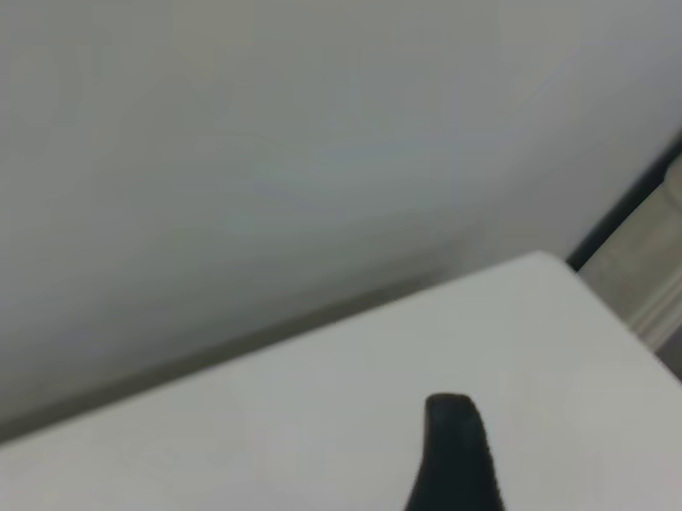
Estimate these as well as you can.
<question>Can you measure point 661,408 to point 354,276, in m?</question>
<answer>0.318 metres</answer>
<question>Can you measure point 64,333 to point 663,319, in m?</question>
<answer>1.088 metres</answer>
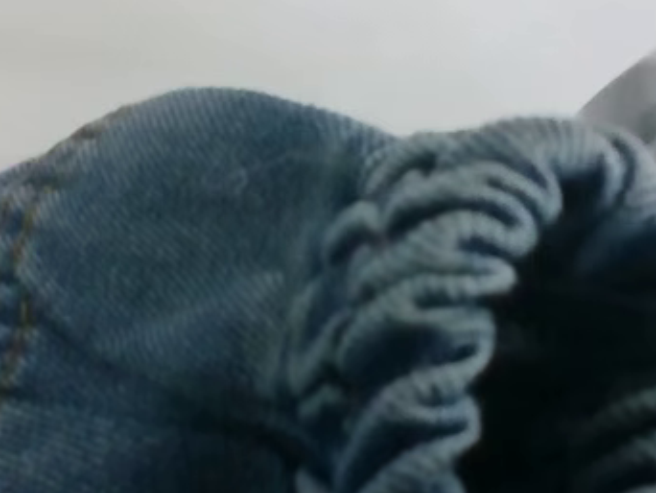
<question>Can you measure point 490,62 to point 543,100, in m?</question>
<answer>0.034 metres</answer>
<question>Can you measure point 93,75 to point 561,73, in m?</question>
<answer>0.255 metres</answer>
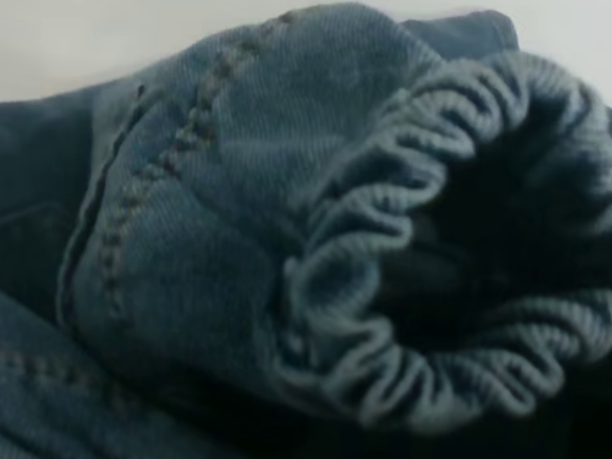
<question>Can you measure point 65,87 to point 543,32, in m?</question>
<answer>0.291 metres</answer>
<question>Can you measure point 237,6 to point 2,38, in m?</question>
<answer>0.103 metres</answer>
